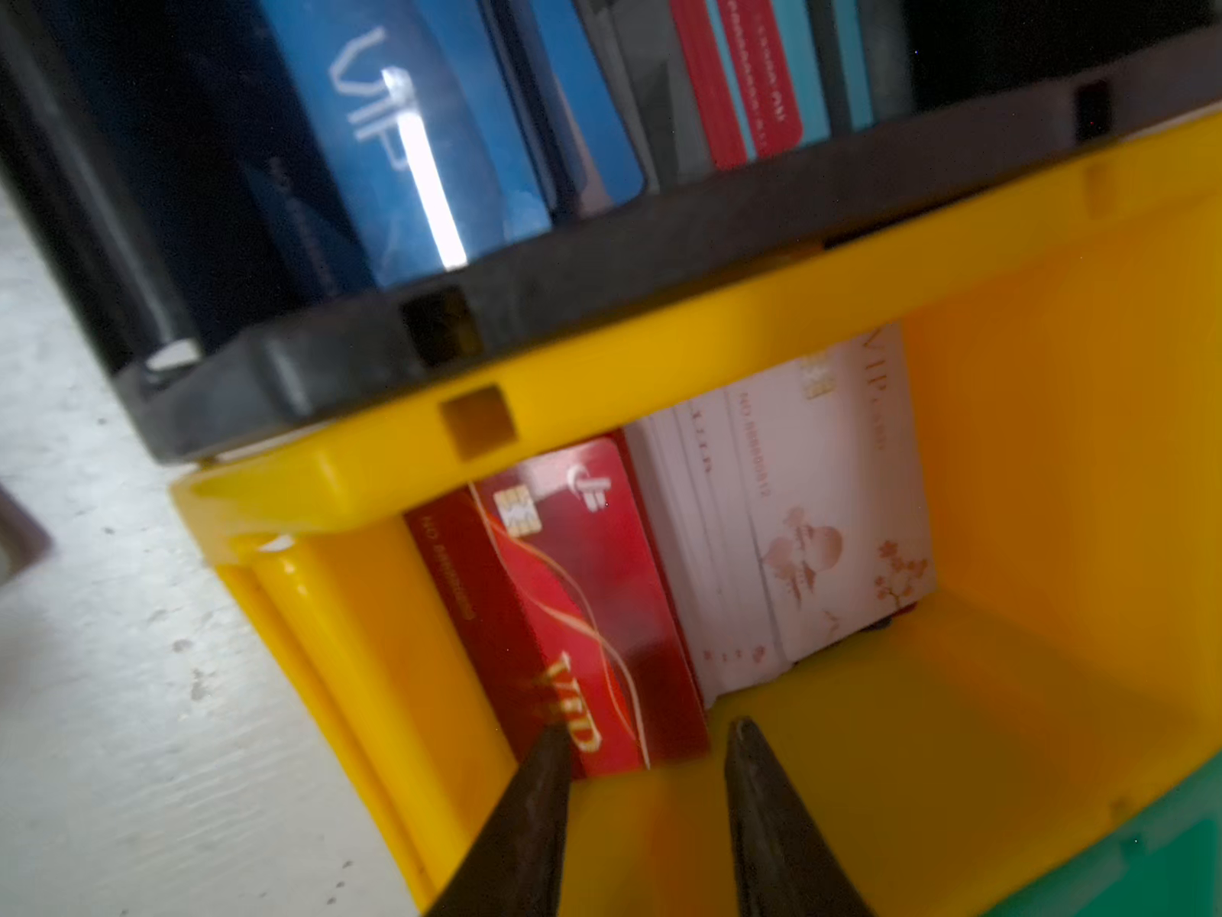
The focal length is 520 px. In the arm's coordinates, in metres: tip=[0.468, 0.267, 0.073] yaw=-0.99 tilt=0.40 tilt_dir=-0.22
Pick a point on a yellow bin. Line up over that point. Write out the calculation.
Yellow bin: at (981, 733)
Going straight down, the gripper lands at: (600, 636)
Offset right in the image ≈ 0.082 m
Offset up in the image ≈ -0.015 m
Image right, in the arm's axes = (cos(yaw), sin(yaw)) = (cos(-0.99), sin(-0.99)) = (0.549, -0.836)
Image up, in the arm's axes = (-sin(yaw), cos(yaw)) = (0.836, 0.549)
Move = offset right × image right + offset up × image up = 0.082 × (0.549, -0.836) + (-0.015) × (0.836, 0.549) = (0.032, -0.077) m
Goal = tip + move = (0.468, 0.267) + (0.032, -0.077) = (0.500, 0.190) m
Distance to move = √(0.032² + (-0.077)²) = 0.083 m
Lined up already (within 0.02 m)? 0.083 ≥ 0.02, so no
